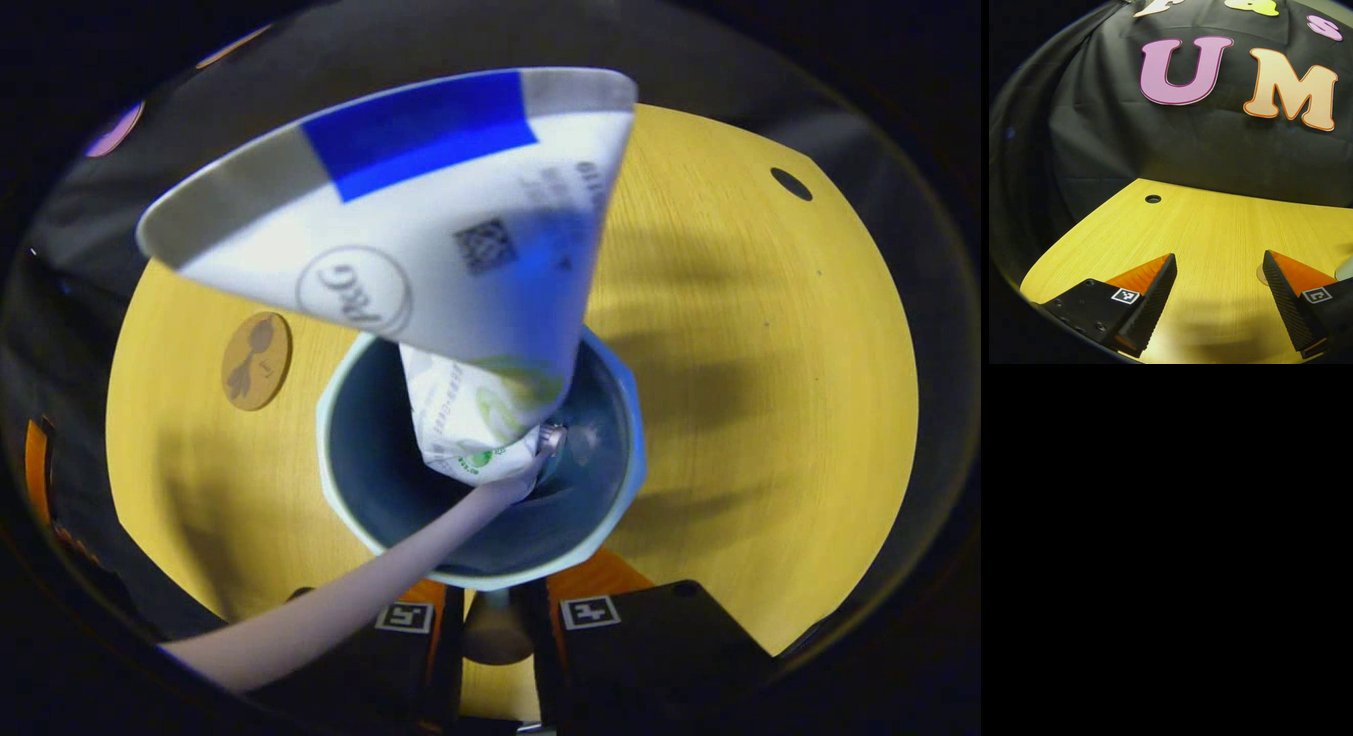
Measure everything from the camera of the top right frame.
(1) How far is the bench near 1211,238 from where the picture was taken in mm?
Solution: 396 mm
(2) How far away does the spot at pixel 1231,56 sit from the point where this was shot in mm?
Solution: 361 mm
(3) From the camera's point of view, is the spot at pixel 1175,305 or the spot at pixel 1224,142 farther away?
Solution: The spot at pixel 1224,142
(4) Give me the range from the camera to the spot at pixel 1226,210. I need it in mm.
Solution: 521 mm
(5) Could you tell me how far apart the spot at pixel 1179,153 and the bench near 1211,238 really are in mm?
Solution: 341 mm
(6) Could you estimate how far the spot at pixel 1276,149 is from the camera in mm?
Solution: 474 mm
(7) From where this photo was taken, how far away is the spot at pixel 1179,153 in mm?
Solution: 583 mm
(8) So how far is the spot at pixel 1231,56 from the spot at pixel 1276,149 in mm?
Solution: 397 mm
